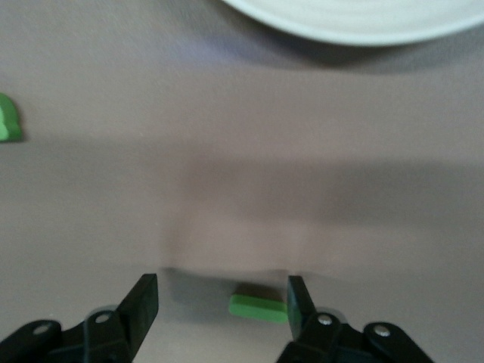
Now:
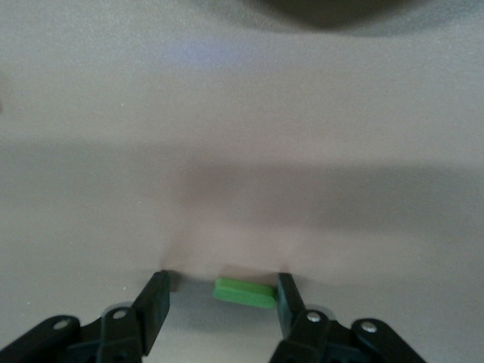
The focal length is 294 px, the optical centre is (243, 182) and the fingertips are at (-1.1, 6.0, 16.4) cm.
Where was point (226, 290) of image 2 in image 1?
[241, 307]
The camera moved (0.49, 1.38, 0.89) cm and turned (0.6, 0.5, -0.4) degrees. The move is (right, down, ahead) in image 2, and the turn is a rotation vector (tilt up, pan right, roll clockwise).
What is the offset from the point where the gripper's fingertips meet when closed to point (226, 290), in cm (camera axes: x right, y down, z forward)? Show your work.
Match in image 1: (241, 307)
Lens distortion: small
With the camera's turn undone = (241, 307) rotated by (-0.6, -0.5, 0.4) degrees = (238, 311)
Parallax in y = 311 - 290 = 21 px
Pixels from centre = 311 - 182 = 129 px
Depth = (focal length * move down - pixels from centre * move ahead) / parallax = (294 * 1.38 - 129 * 0.89) / 21 = (405.72 - 114.81) / 21 = 290.91 / 21 = 13.9 cm
Right of the camera = (x - centre x) * depth / focal length = (226 - 243) * 13.9 / 294 = -0.8 cm
Down from the camera = (y - centre y) * depth / focal length = (290 - 182) * 13.9 / 294 = 5.1 cm
Offset = (right, down, depth) - fingertips = (-0.8, 5.1, 13.9) - (-1.1, 6.0, 16.4) = (0.3, -0.9, -2.5) cm
Is that point where the fingertips would close? maybe
